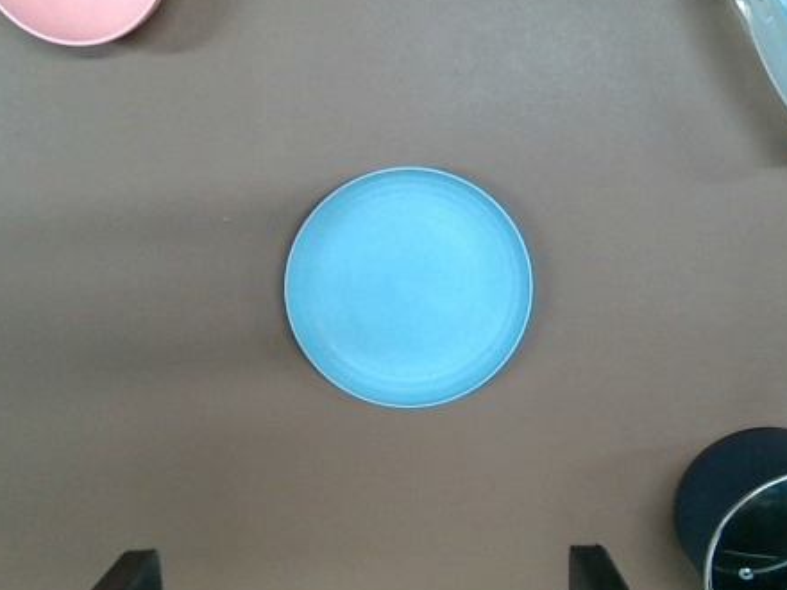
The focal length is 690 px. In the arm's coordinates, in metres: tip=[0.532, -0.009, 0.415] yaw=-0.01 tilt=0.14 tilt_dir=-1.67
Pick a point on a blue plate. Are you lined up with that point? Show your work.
Blue plate: at (406, 267)
Spot straight below the gripper: (401, 246)
Gap right in the image ~ 0.004 m
Gap up in the image ~ -0.018 m
Image right, in the arm's axes = (cos(yaw), sin(yaw)) = (cos(-0.01), sin(-0.01)) = (1.000, -0.010)
Image up, in the arm's axes = (-sin(yaw), cos(yaw)) = (0.010, 1.000)
Move = gap right * image right + gap up * image up = 0.004 * (1.000, -0.010) + (-0.018) * (0.010, 1.000) = (0.004, -0.018) m
New position = tip + move = (0.532, -0.009) + (0.004, -0.018) = (0.536, -0.027) m
Distance to move = sqrt(0.004**2 + (-0.018)**2) = 0.018 m
Lined up (within 0.02 m)? 0.018 < 0.02, so yes
